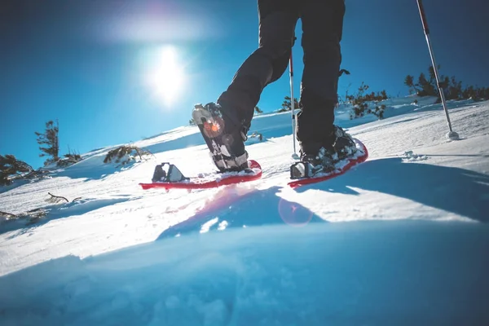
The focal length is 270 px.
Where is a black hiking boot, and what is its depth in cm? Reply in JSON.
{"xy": [222, 136], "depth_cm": 92.5}
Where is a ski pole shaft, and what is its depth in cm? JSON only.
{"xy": [292, 103], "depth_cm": 151.7}
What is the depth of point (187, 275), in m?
0.557
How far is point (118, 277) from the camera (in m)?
0.557
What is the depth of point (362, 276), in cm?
51.0
